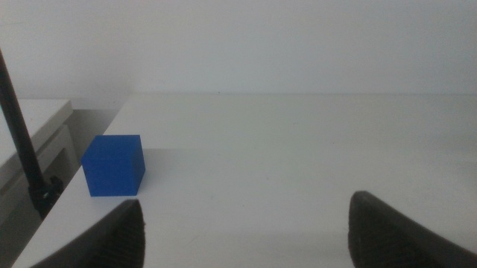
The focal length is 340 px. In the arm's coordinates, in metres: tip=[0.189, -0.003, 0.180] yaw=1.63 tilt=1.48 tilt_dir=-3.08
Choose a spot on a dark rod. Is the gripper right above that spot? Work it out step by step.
Dark rod: at (9, 101)
Where the gripper would land: below the image
Error right in the image ≈ -0.285 m
Error up in the image ≈ 0.300 m
Image right, in the arm's axes = (cos(yaw), sin(yaw)) = (cos(1.63), sin(1.63)) = (-0.059, 0.998)
Image up, in the arm's axes = (-sin(yaw), cos(yaw)) = (-0.998, -0.059)
Move = error right × image right + error up × image up = -0.285 × (-0.059, 0.998) + 0.300 × (-0.998, -0.059) = (-0.283, -0.302) m
Target = tip + move = (0.189, -0.003) + (-0.283, -0.302) = (-0.094, -0.305) m
Distance to move = √((-0.283)² + (-0.302)²) = 0.414 m
Lined up (within 0.02 m)? 0.414 ≥ 0.02, so no
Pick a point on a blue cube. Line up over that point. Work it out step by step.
Blue cube: at (113, 157)
Where the gripper would land: below the image
Error right in the image ≈ -0.136 m
Error up in the image ≈ 0.219 m
Image right, in the arm's axes = (cos(yaw), sin(yaw)) = (cos(1.63), sin(1.63)) = (-0.059, 0.998)
Image up, in the arm's axes = (-sin(yaw), cos(yaw)) = (-0.998, -0.059)
Move = error right × image right + error up × image up = -0.136 × (-0.059, 0.998) + 0.219 × (-0.998, -0.059) = (-0.211, -0.149) m
Target = tip + move = (0.189, -0.003) + (-0.211, -0.149) = (-0.022, -0.152) m
Distance to move = √((-0.211)² + (-0.149)²) = 0.258 m
Lined up to begin with (within 0.02 m)? 0.258 ≥ 0.02, so no
